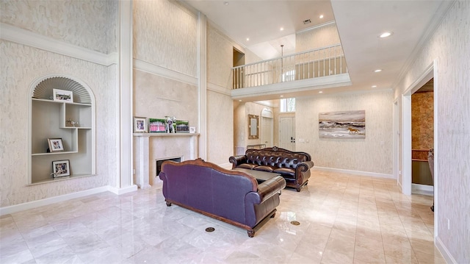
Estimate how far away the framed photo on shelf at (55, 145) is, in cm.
390.6
